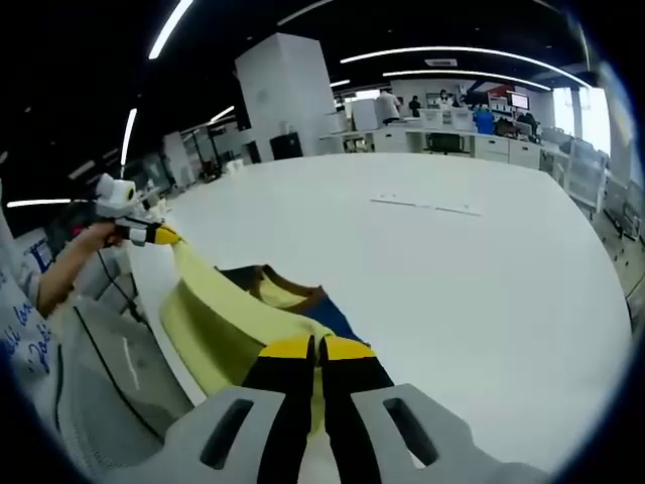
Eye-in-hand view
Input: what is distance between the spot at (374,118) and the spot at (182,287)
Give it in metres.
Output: 2.504 metres
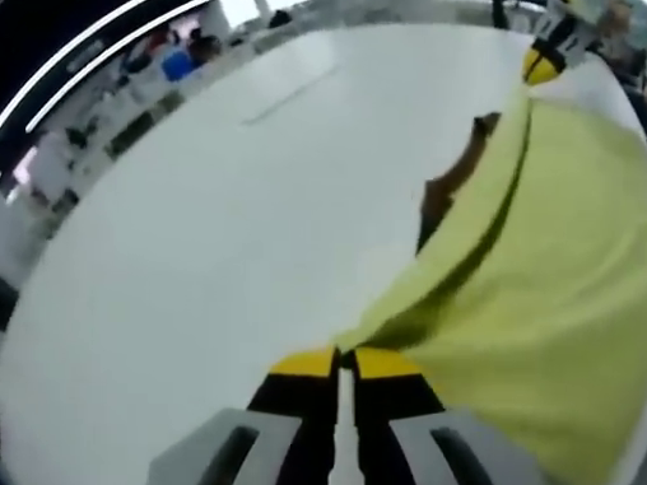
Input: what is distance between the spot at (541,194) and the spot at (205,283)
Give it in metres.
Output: 0.286 metres
